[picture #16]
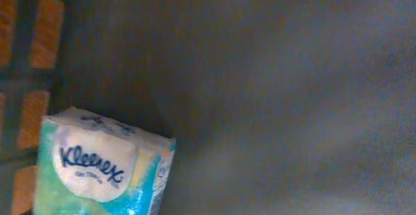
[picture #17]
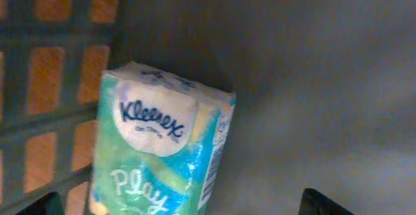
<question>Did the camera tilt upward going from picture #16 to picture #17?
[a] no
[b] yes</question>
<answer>[a]</answer>
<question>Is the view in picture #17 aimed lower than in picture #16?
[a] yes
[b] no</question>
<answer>[a]</answer>
